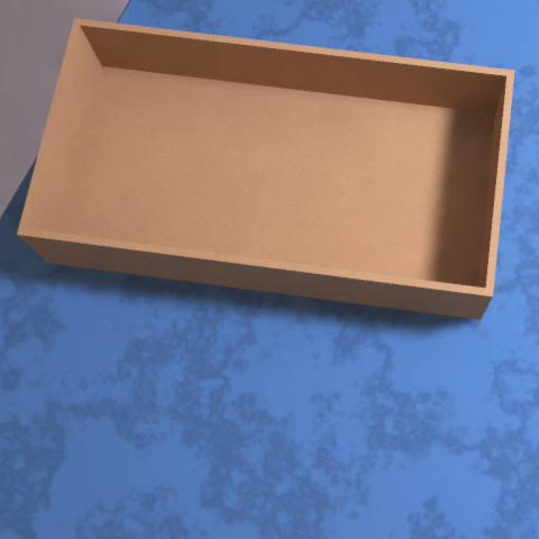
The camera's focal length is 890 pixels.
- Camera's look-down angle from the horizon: 72 deg
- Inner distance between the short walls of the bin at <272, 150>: 28.4 cm
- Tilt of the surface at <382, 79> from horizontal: 90 deg
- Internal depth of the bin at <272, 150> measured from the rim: 5.3 cm
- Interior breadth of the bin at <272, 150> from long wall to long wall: 14.4 cm
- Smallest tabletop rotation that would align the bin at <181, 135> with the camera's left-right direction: 10 deg
